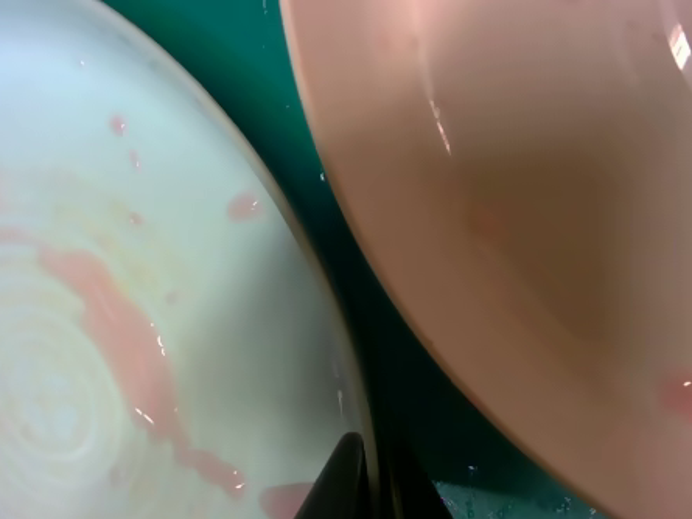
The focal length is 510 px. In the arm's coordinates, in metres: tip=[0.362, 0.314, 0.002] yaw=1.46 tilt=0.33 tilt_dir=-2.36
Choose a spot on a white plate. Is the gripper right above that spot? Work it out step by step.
White plate: at (230, 296)
Where the gripper would land: (377, 452)
Gap right in the picture ≈ -0.031 m
Gap up in the picture ≈ 0.029 m
Picture right, in the arm's axes = (cos(yaw), sin(yaw)) = (cos(1.46), sin(1.46)) = (0.111, 0.994)
Picture up, in the arm's axes = (-sin(yaw), cos(yaw)) = (-0.994, 0.111)
Move = gap right × picture right + gap up × picture up = -0.031 × (0.111, 0.994) + 0.029 × (-0.994, 0.111) = (-0.032, -0.028) m
New position = tip + move = (0.362, 0.314) + (-0.032, -0.028) = (0.330, 0.286) m
Length of the move = √((-0.032)² + (-0.028)²) = 0.043 m
Lined up (within 0.02 m)? 0.043 ≥ 0.02, so no
